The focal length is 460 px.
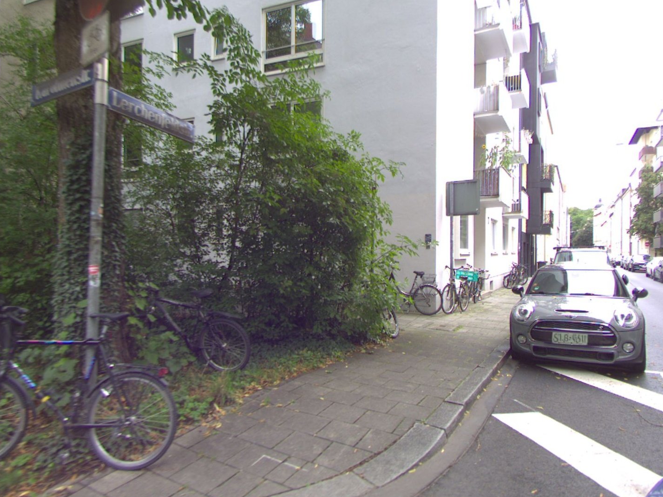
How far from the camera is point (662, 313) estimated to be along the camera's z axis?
12.9m

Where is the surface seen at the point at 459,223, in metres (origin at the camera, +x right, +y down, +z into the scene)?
(3.49, -0.66, 12.84)

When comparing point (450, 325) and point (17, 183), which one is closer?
point (17, 183)

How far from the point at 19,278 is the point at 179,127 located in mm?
3170

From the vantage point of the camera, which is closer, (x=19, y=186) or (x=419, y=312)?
(x=19, y=186)

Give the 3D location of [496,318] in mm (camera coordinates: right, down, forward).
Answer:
(3654, 1506, 10439)

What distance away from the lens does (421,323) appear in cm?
943

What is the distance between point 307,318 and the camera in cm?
705

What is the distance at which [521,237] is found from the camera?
2691 centimetres

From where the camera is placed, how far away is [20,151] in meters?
5.32

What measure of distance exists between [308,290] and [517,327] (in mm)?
3132

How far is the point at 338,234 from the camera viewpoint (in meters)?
6.71

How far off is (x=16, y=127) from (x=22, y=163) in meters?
0.57

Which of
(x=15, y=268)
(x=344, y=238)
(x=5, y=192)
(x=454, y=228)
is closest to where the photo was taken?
(x=5, y=192)

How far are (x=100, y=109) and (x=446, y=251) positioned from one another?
972cm

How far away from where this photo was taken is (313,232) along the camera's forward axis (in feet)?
24.8

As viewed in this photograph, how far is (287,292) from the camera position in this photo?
630 cm

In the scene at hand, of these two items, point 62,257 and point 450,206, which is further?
point 450,206

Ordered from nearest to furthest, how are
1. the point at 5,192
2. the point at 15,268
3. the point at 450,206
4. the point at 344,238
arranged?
the point at 5,192 → the point at 15,268 → the point at 344,238 → the point at 450,206

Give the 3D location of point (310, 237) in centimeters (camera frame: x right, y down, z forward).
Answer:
(-35, -17, 757)

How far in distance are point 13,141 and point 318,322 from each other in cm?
515

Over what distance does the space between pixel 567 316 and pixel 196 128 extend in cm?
532

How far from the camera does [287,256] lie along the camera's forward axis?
251 inches
